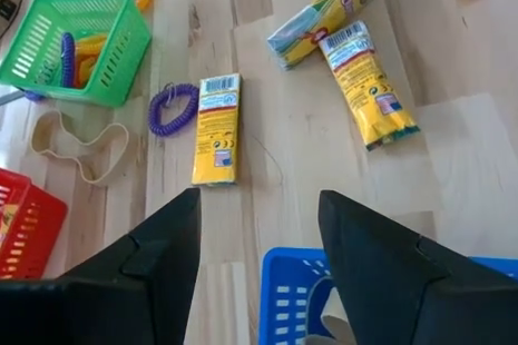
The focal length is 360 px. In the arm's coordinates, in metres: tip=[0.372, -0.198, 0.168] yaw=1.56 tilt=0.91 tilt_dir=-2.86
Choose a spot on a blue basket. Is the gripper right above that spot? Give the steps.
Blue basket: pixel (285, 301)
Spot straight below the gripper: (310, 269)
Offset right in the image ≈ -0.017 m
Offset up in the image ≈ -0.014 m
Image right, in the arm's axes = (cos(yaw), sin(yaw)) = (cos(1.56), sin(1.56)) = (0.011, 1.000)
Image up, in the arm's axes = (-sin(yaw), cos(yaw)) = (-1.000, 0.011)
Move = offset right * image right + offset up * image up = -0.017 * (0.011, 1.000) + (-0.014) * (-1.000, 0.011) = (0.014, -0.017) m
Goal = tip + move = (0.372, -0.198) + (0.014, -0.017) = (0.386, -0.215) m
Distance to move = sqrt(0.014^2 + (-0.017)^2) = 0.022 m
Lined up (within 0.02 m)? 0.022 >= 0.02, so no
